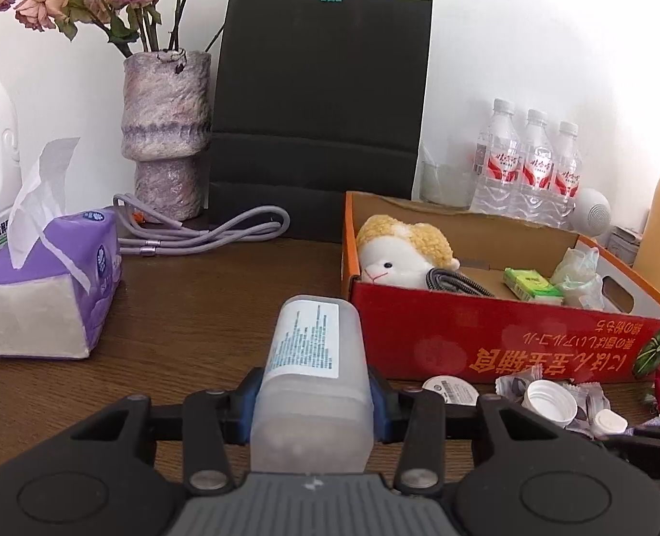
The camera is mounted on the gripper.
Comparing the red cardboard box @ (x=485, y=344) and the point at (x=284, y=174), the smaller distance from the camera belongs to the red cardboard box @ (x=485, y=344).
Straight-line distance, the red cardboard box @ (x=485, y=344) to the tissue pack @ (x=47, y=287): 11 inches.
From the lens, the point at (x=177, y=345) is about 9 inches away.
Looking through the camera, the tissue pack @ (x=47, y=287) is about 7 inches away.
